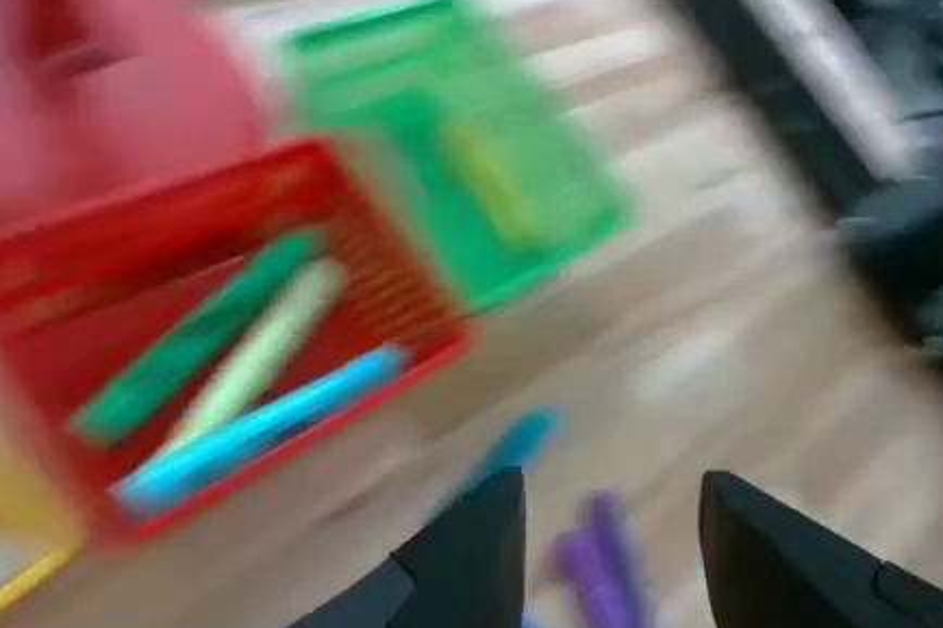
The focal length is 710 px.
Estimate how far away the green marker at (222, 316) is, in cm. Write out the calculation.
Actual size ≈ 12.5 cm
Edges: (85, 438), (315, 235)
Size in pixels = √((315 − 85)² + (438 − 235)²) = 307 px
Depth = focal length × actual size ÷ size in pixels = 710 × 12.5 ÷ 307 = 28.9 cm
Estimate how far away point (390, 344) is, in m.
0.32
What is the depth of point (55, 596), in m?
0.25
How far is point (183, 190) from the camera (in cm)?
26.6
